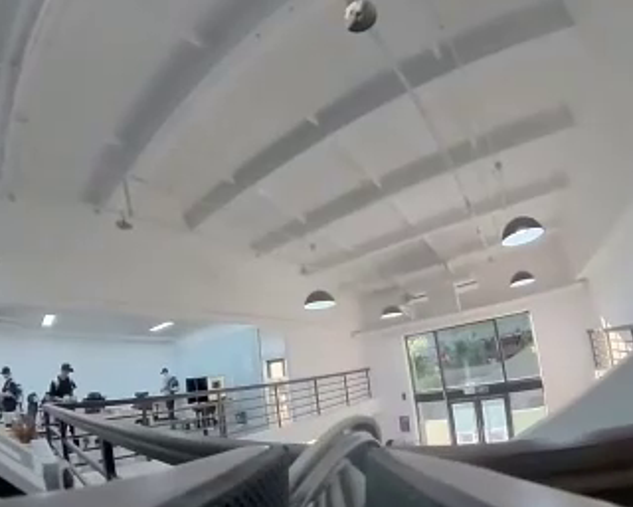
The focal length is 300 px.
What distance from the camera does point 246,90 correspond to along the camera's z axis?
9.253ft

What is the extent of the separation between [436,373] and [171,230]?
18.389 feet

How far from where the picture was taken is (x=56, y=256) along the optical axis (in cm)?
347.4

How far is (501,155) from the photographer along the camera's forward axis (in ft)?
11.890

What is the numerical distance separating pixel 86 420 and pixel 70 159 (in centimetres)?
315.9

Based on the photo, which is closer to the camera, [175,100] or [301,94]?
[175,100]

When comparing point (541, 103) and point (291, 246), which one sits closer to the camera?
point (541, 103)

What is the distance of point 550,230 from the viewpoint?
501.9 cm

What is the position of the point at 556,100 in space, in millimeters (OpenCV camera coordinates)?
(2760, -1930, 2824)

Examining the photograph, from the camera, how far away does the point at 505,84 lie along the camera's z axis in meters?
2.742

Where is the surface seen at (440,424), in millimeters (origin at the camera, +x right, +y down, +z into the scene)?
(2570, 3469, 5193)

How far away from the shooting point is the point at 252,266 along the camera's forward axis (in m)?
5.568

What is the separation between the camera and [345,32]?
237.6 centimetres

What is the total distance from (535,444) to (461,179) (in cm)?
453.1

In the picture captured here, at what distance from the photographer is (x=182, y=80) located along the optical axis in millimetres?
2466

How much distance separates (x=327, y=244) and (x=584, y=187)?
4.357 meters

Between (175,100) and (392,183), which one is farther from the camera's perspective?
(392,183)

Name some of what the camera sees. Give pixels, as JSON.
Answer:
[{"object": "tilted white lid", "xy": [323, 474]}]
